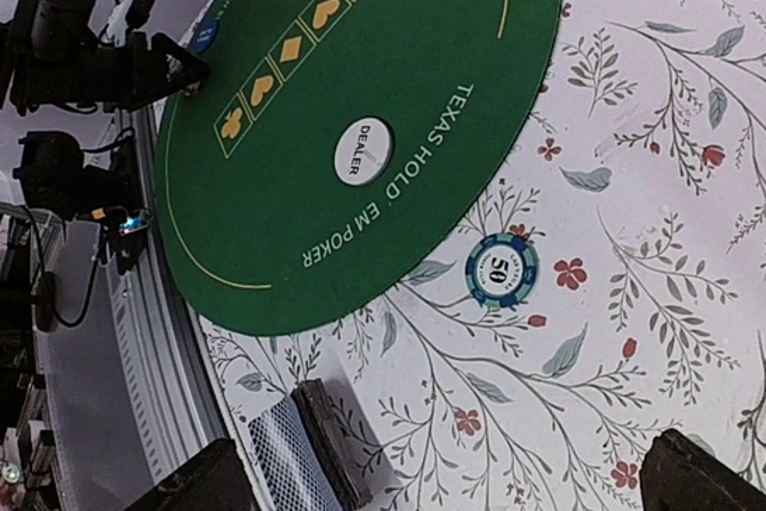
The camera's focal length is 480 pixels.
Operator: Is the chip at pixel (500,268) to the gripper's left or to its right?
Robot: right
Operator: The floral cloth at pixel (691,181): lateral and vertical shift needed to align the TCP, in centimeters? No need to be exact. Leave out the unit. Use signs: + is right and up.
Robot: 12, 2
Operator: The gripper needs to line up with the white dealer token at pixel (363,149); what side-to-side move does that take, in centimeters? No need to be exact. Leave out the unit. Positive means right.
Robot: -5
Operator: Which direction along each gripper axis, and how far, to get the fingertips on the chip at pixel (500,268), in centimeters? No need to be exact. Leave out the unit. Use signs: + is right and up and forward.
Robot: 3, -4, 15
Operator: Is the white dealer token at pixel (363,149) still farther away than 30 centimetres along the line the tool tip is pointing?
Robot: no
